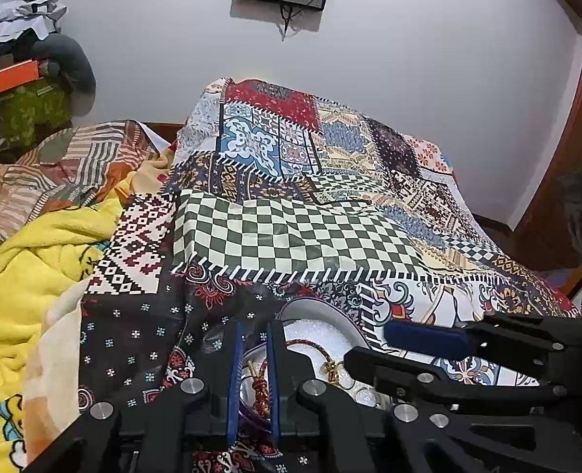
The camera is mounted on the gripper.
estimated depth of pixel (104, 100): 1224 millimetres
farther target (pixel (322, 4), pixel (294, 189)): pixel (322, 4)
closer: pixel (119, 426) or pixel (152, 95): pixel (119, 426)
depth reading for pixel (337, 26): 1141 millimetres
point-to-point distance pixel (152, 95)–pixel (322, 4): 943 millimetres
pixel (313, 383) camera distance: 78 millimetres
